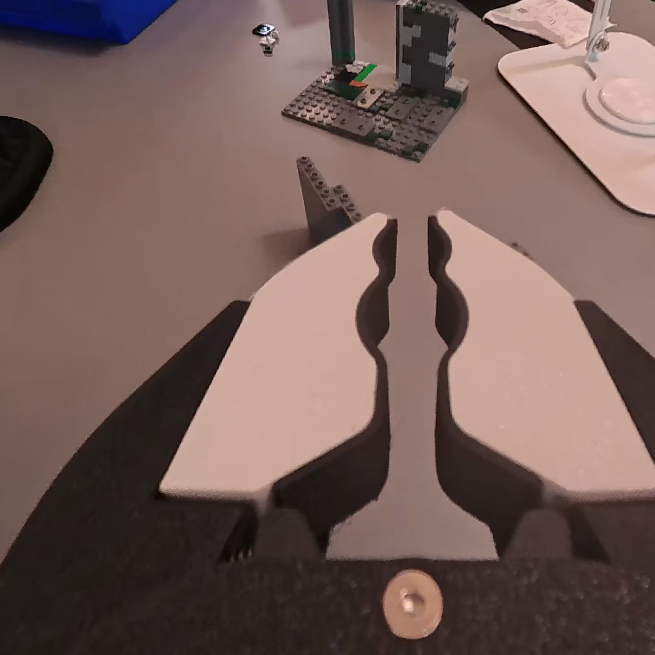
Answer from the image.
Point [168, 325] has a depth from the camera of 31.8 cm.
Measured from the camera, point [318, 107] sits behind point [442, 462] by 33.1 cm.
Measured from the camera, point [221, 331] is 9.4 cm away.
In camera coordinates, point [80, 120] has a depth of 42.9 cm.
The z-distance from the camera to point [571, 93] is 38.6 cm.
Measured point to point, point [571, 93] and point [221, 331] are 42.7 cm apart.
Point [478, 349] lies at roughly 8.3 cm from the camera.
